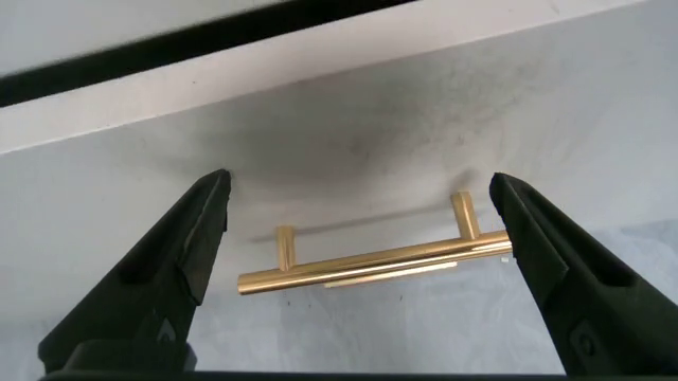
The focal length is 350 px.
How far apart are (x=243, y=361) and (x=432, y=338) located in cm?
34.0

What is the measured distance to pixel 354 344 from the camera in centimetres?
58.8

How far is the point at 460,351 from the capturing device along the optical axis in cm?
54.9

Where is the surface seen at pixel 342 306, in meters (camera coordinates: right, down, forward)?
(0.009, 0.210, 0.614)

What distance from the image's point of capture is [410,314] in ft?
1.918

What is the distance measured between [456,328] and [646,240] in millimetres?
337

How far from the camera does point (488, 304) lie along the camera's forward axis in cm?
56.5

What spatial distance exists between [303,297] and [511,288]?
356 millimetres

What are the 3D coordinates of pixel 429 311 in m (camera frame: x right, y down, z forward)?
(0.155, 0.208, 0.580)

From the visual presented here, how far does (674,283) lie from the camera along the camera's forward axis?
1.718 ft

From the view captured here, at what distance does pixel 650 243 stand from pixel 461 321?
0.325 meters

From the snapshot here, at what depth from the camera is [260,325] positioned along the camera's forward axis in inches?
25.13

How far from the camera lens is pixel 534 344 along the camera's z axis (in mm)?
531

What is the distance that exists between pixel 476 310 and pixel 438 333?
0.073m

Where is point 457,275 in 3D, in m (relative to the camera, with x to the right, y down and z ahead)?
(0.204, 0.150, 0.590)

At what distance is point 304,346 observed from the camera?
0.606 metres

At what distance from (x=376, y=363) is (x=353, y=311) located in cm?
9.0

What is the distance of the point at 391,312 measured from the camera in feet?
1.943
